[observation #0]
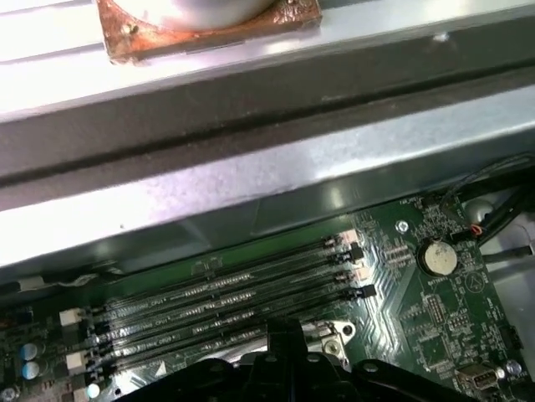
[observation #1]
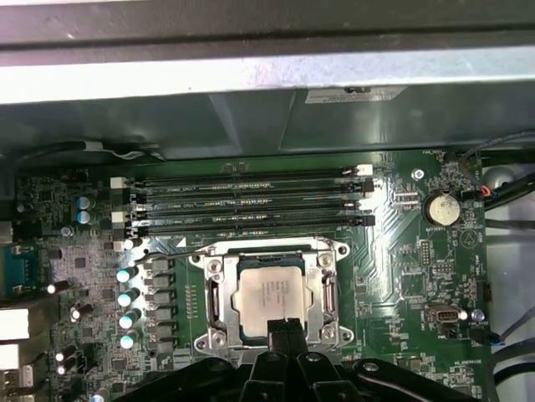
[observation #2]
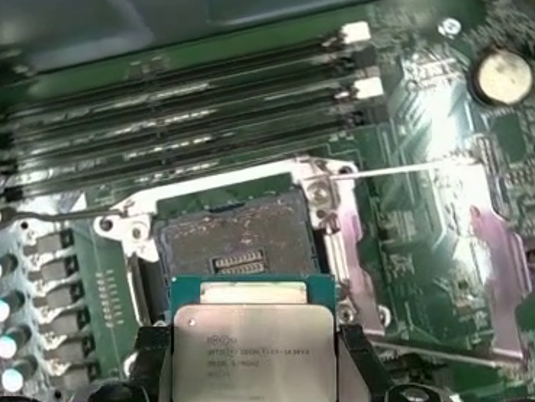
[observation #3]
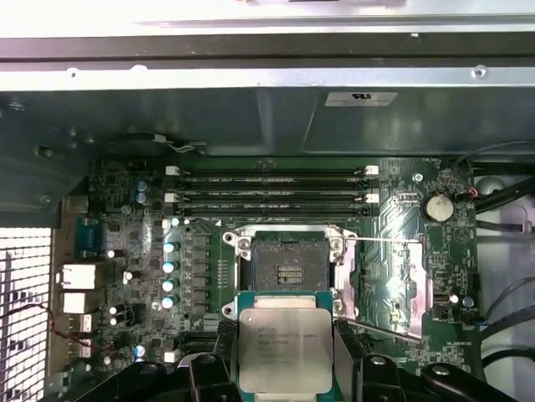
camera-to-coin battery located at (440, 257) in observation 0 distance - 19.4 cm.
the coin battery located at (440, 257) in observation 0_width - 2.3 cm.
